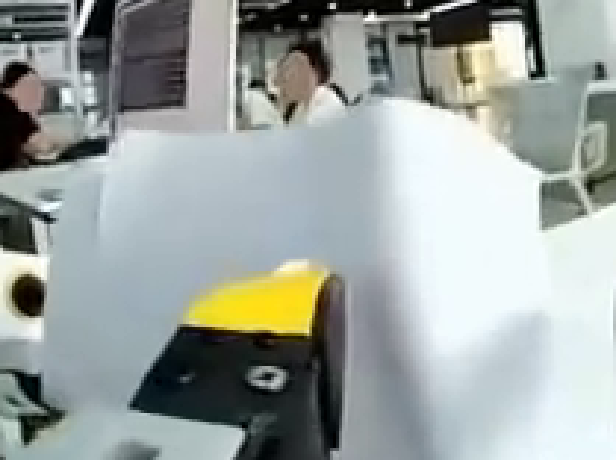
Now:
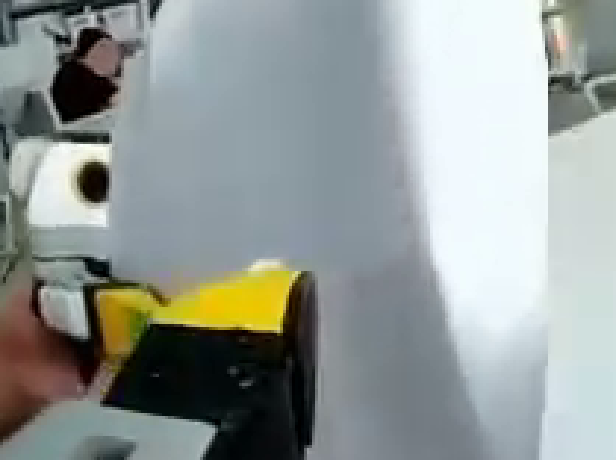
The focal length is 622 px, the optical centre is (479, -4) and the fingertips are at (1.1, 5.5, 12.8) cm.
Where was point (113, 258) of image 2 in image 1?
[45, 372]
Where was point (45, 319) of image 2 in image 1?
out of view
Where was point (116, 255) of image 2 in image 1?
[48, 369]
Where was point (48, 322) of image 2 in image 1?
out of view
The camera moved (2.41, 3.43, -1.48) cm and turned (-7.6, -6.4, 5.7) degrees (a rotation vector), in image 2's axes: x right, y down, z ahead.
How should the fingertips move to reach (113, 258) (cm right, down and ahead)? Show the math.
Match in image 1: (45, 372)
Lens distortion: too large to triangulate
Depth ≈ 25.1 cm
Right of the camera ≈ -18.2 cm
Down from the camera ≈ 13.0 cm
Offset = (right, down, depth) - fingertips = (-18.2, 13.0, 25.1) - (1.1, 5.5, 12.8) = (-19.3, 7.5, 12.3) cm
Between the fingers? no
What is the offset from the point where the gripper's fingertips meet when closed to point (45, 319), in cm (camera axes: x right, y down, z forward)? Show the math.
Match in image 1: out of view, so can't triangulate
Depth ≈ 21.8 cm
Right of the camera ≈ -21.2 cm
Down from the camera ≈ 15.8 cm
Offset = (right, down, depth) - fingertips = (-21.2, 15.8, 21.8) - (1.1, 5.5, 12.8) = (-22.3, 10.3, 9.0) cm
Between the fingers? no
